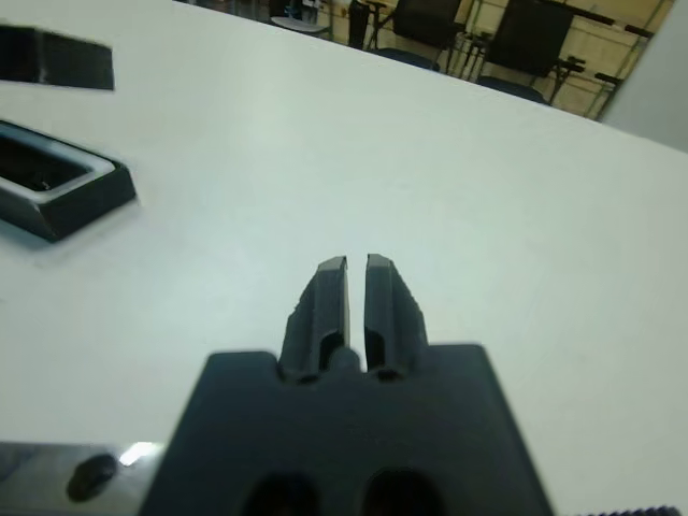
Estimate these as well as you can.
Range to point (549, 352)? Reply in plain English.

The distance from the camera to point (549, 352) is 15.7 centimeters.

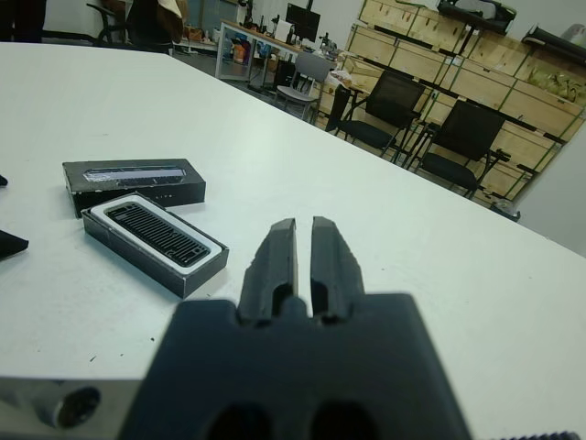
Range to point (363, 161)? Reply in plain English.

The distance from the camera to point (363, 161) is 56.9 centimeters.

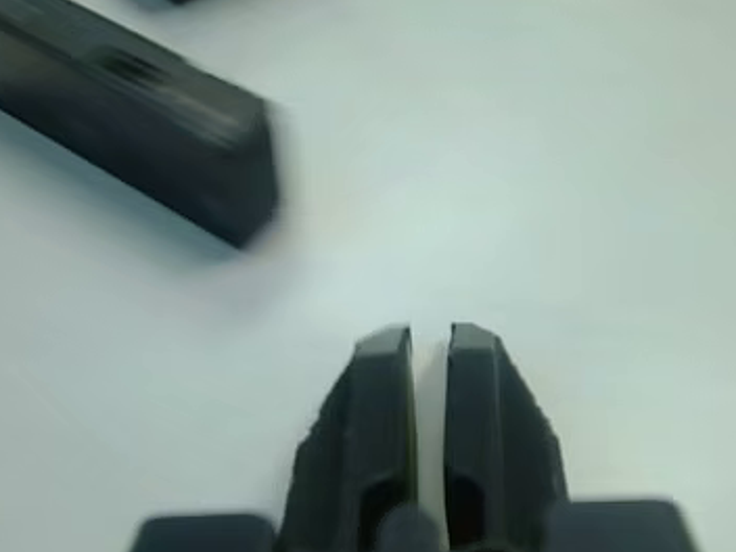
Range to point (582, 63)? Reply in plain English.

The distance from the camera to point (582, 63) is 17.8 centimeters.

